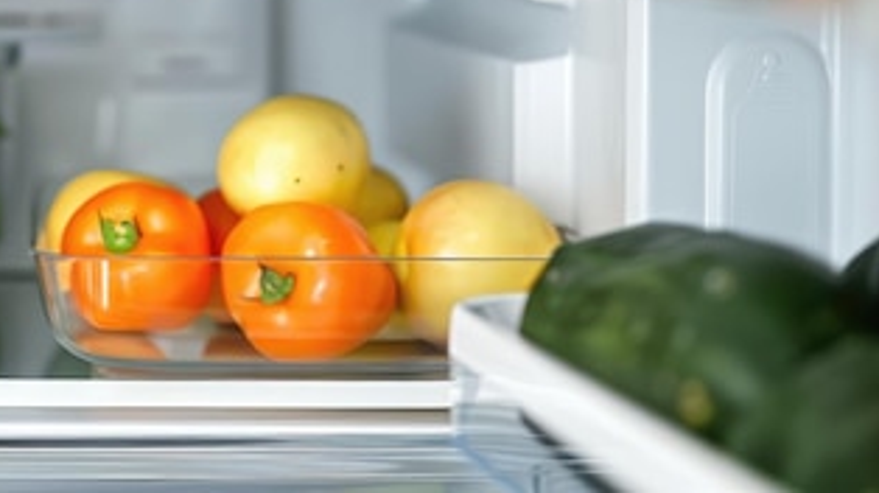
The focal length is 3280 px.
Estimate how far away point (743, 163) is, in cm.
148.4
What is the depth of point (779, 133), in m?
1.487
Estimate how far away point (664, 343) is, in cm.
109.1
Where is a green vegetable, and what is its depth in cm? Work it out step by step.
Position in the image: (687, 320)
Edges: (524, 312), (846, 326)
Size in the image = sqrt((846 - 524)^2 + (326 - 312)^2) = 322 px
Real size ≈ 10.8 cm
Depth = focal length * real size / size in the image = 3280 * 10.8 / 322 = 110.0 cm
